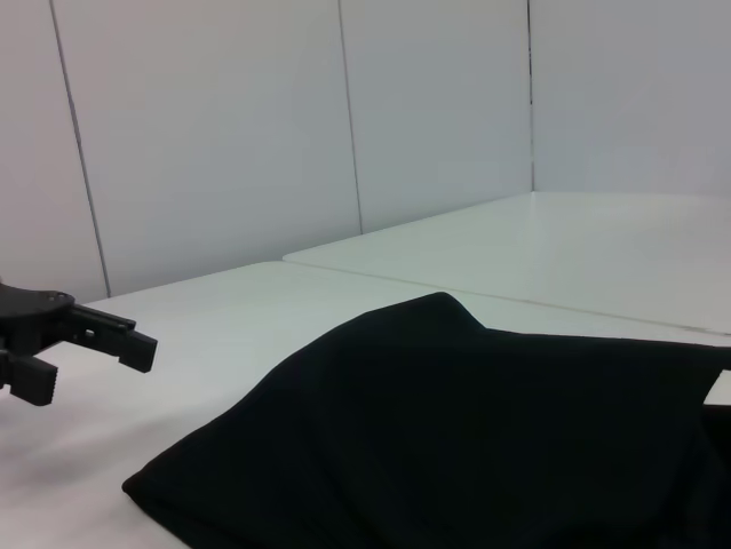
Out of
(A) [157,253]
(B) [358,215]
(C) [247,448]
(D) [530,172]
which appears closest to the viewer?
(C) [247,448]

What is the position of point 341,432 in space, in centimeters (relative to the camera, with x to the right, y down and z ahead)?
(-1.4, 9.1, 39.9)

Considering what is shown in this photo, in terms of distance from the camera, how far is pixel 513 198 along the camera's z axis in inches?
49.25

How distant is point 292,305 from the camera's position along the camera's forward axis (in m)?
0.698

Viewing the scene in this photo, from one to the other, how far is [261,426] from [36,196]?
1.762ft

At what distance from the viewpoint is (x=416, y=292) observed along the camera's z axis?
69.5cm

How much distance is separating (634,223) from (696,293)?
13.56 inches

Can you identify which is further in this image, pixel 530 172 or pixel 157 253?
pixel 530 172

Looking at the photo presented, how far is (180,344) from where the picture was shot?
610 millimetres

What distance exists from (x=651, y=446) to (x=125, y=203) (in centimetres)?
70.6

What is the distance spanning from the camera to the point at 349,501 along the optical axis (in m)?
0.330

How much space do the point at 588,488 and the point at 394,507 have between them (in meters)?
0.089

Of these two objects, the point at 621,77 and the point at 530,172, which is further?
the point at 530,172

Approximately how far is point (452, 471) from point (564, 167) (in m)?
0.985

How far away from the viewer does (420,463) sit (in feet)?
1.170

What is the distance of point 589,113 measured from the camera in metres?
1.170

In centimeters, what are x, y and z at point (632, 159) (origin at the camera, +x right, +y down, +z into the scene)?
(43.4, -18.7, 113.3)

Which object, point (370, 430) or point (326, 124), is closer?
point (370, 430)

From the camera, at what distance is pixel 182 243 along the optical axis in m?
0.921

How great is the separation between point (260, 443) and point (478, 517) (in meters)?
0.142

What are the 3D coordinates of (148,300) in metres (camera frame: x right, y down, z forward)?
(-0.243, 0.029, 0.780)

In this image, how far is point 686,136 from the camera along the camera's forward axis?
1055 mm

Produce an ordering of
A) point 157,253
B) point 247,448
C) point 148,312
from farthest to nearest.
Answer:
point 157,253 > point 148,312 > point 247,448
